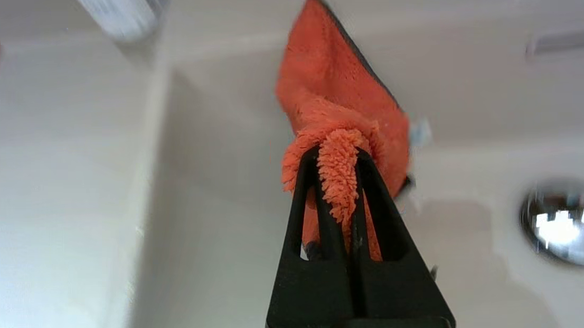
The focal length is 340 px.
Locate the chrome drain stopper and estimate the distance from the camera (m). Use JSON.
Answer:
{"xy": [573, 223], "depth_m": 0.242}

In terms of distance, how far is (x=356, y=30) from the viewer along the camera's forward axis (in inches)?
10.82

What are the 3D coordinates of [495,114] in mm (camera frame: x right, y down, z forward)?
(165, -41, 274)

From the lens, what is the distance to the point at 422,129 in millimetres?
300

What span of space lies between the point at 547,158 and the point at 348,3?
0.660ft

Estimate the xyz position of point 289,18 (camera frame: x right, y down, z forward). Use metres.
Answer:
(-0.003, -0.117, 0.277)

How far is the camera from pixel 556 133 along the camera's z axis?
0.266m

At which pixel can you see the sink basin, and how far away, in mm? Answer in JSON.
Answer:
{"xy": [494, 114], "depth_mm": 274}

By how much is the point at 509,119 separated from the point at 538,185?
57 millimetres

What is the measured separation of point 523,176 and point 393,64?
5.44 inches

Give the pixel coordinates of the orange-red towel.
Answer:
(337,98)

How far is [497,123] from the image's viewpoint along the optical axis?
0.276 metres

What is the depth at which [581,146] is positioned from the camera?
0.261 metres

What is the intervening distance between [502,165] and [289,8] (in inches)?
8.47

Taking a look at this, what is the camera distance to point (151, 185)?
212mm

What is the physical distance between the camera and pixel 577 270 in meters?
0.229

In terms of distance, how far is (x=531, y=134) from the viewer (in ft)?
0.887
